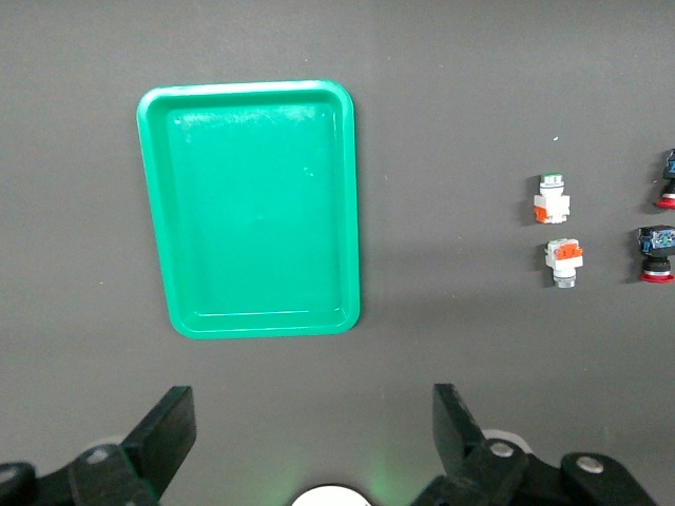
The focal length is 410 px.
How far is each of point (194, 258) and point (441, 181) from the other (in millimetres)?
354

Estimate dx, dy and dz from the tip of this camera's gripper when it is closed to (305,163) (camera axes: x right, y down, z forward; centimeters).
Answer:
(-3.6, -18.5, 37.0)

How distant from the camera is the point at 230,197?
546 millimetres

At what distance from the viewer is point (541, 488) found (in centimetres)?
9.8

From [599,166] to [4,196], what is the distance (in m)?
0.80

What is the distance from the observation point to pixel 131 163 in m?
0.53

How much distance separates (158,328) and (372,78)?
45.8 centimetres

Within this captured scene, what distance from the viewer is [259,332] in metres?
0.57

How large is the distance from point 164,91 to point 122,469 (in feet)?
1.62

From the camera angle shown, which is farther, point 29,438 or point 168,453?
point 29,438

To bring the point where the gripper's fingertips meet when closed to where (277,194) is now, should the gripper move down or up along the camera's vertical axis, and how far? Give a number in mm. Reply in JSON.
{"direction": "up", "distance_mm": 146}

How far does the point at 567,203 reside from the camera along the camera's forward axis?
0.52 meters

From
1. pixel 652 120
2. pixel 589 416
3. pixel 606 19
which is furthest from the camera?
pixel 589 416

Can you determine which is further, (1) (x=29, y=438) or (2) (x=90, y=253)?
(1) (x=29, y=438)

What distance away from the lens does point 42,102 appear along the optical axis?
512 mm

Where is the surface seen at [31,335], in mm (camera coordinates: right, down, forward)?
(-457, 116, 598)

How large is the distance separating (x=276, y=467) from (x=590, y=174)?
25.40 inches

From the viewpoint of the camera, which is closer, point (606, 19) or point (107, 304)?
point (606, 19)

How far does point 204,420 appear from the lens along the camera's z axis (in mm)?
641

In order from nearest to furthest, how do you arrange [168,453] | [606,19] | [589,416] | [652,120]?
[168,453] < [606,19] < [652,120] < [589,416]

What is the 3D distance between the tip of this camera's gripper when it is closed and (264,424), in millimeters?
531

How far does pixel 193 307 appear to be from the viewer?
58.1 cm

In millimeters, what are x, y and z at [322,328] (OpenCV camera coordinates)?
(-26, 99, 571)

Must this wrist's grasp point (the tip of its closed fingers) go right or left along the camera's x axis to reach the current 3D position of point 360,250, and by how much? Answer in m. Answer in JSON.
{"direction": "right", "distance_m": 0.037}

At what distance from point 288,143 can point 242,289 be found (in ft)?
0.70

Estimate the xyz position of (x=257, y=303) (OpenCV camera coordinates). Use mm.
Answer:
(-119, 65, 587)

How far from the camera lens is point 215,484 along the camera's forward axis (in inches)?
26.57
